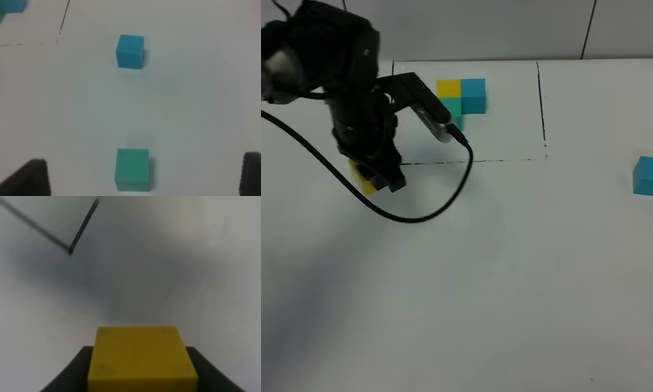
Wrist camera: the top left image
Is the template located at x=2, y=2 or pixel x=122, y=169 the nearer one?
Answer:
pixel x=122, y=169
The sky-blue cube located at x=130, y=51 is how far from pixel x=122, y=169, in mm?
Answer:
189
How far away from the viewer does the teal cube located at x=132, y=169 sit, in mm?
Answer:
313
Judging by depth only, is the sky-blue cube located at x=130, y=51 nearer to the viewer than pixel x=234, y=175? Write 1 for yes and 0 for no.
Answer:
0
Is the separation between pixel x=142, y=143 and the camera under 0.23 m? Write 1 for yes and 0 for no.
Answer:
0
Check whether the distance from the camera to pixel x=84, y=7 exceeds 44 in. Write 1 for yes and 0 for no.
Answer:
0
